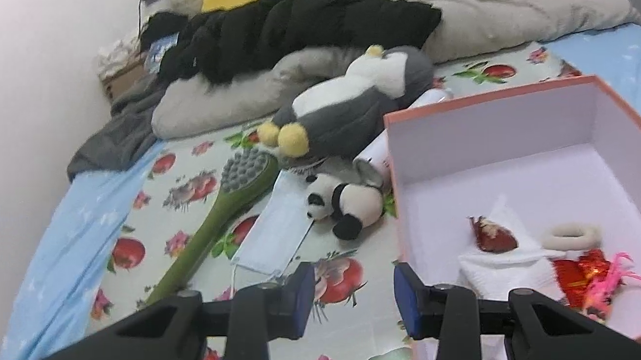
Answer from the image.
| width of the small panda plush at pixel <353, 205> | 0.068 metres |
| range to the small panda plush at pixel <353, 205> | 0.465 metres |
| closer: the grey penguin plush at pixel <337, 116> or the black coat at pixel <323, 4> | the grey penguin plush |
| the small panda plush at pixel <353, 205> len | 0.097 metres |
